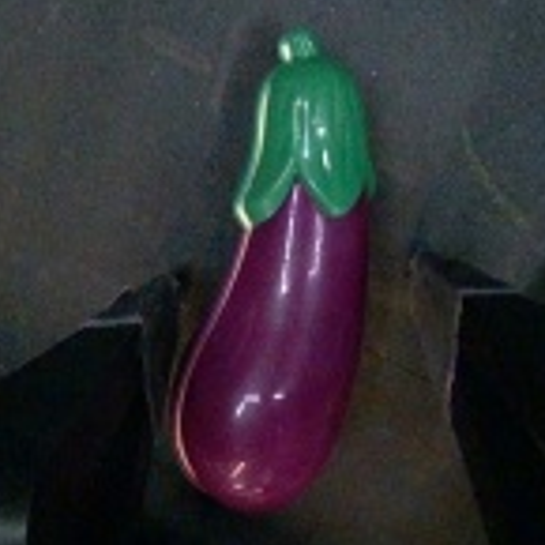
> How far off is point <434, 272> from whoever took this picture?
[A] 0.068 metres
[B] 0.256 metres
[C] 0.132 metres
C
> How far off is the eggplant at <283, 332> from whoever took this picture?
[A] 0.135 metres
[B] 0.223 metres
A
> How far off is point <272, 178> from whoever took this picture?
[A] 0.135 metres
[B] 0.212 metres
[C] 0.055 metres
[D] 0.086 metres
A
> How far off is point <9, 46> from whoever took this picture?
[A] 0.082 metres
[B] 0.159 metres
B
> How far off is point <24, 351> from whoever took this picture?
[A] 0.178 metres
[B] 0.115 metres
A
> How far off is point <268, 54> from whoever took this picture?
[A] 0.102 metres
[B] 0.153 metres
B
